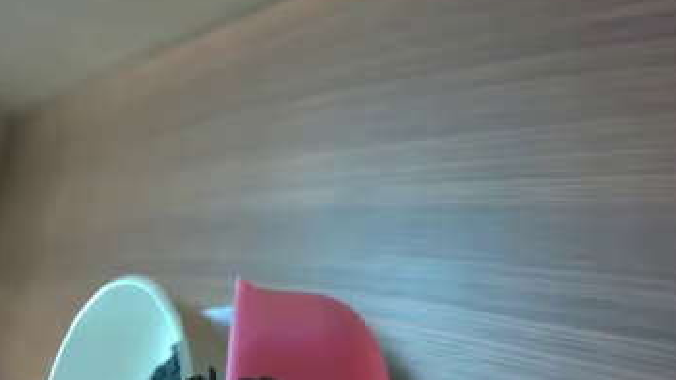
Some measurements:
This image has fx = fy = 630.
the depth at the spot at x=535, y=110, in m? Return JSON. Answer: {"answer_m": 0.326}
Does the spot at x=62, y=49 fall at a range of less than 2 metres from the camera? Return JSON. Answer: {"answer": true}
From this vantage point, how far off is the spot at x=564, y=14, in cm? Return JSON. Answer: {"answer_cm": 32.9}
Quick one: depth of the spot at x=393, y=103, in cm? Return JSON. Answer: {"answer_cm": 39.2}
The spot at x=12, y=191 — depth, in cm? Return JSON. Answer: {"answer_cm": 86.9}
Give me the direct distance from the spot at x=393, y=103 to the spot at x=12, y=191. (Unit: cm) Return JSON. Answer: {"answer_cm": 70.4}
